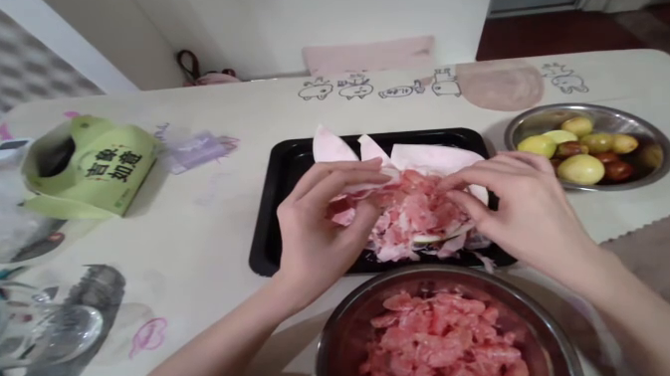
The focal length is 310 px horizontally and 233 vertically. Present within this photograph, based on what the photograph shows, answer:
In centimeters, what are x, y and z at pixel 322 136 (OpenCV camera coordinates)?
(-1.7, -10.4, 49.2)

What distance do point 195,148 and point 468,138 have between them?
45.2cm

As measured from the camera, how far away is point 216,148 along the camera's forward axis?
566mm

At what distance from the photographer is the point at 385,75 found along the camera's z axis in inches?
25.58

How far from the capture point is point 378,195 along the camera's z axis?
26.6 cm

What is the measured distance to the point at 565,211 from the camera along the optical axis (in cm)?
19.6

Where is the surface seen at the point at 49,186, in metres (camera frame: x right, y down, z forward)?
(-0.391, -0.001, 0.483)

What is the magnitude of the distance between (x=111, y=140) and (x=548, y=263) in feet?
2.077

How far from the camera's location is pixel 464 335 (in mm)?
271

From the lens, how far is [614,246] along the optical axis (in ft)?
1.120

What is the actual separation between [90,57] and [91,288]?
0.760 meters

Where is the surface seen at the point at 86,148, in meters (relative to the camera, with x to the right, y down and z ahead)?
(-0.380, -0.080, 0.537)

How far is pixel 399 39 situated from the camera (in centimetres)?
101.2

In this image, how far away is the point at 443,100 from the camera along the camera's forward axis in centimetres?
57.1

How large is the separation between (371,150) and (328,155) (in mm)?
68

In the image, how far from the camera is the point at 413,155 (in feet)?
1.456
